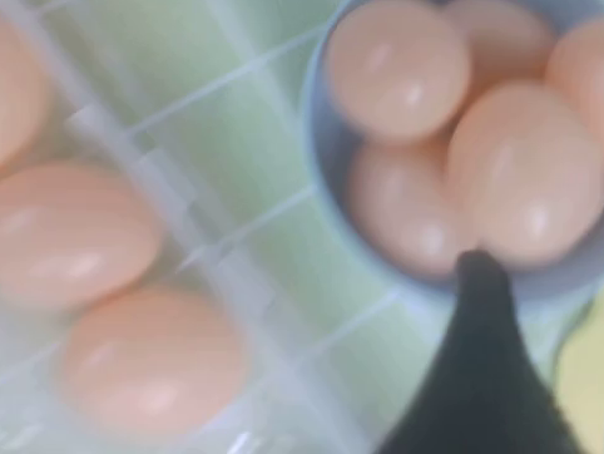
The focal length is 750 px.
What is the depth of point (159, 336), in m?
0.22
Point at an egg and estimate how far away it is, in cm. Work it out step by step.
Location: (396, 59)
Endpoints: (345, 16), (448, 119)
Size in pixels = sqrt((448 - 345)^2 + (119 - 16)^2) = 146 px
True size ≈ 4.2 cm
Distance from the camera = focal length * true size / size in pixels = 750 * 4.2 / 146 = 21.6 cm
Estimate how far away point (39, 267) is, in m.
0.21
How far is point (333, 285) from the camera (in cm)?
26.7
